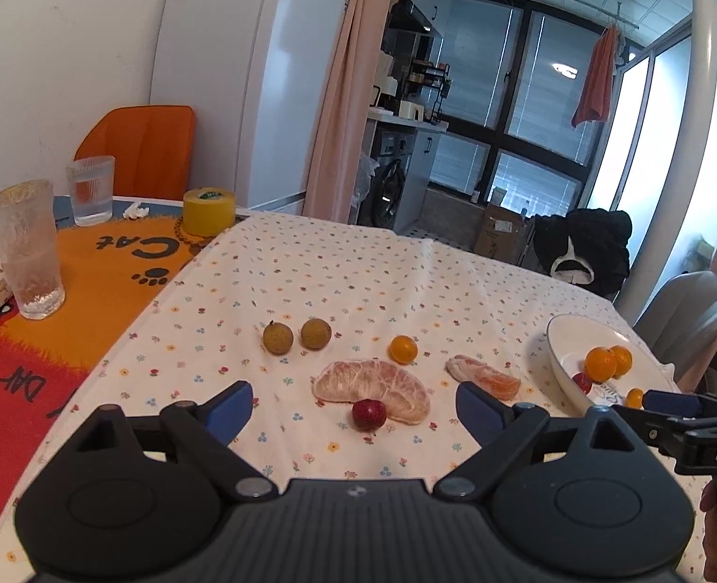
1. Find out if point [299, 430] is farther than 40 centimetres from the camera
No
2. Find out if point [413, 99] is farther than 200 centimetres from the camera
Yes
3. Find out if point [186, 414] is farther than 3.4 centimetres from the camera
Yes
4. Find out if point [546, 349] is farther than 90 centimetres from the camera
No
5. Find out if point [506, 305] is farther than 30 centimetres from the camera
Yes
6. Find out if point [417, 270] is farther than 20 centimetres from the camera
Yes
